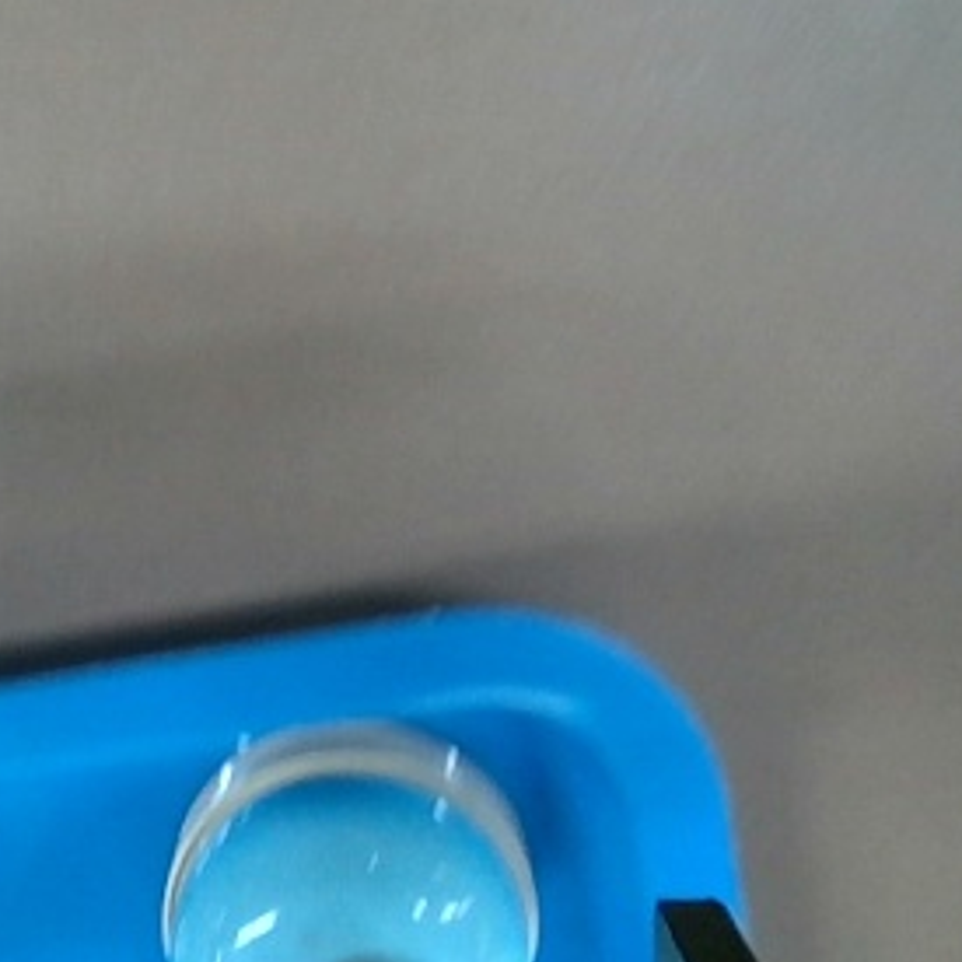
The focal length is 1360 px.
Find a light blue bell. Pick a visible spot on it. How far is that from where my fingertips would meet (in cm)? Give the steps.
Where the fingertips would meet: pixel (254, 928), depth ≈ 16.4 cm
Light blue bell: pixel (348, 935), depth ≈ 20.2 cm
Forward = object depth − fingertip depth = 20.2 − 16.4 = 3.8 cm
Right of the fingertips ≈ 1.1 cm
Down from the fingertips ≈ 1.5 cm
Distance = √(forward² + right² + down²) = √(3.8² + 1.1² + 1.5²) = 4.2 cm
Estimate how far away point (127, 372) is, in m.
0.227
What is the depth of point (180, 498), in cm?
23.1
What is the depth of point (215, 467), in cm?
23.0
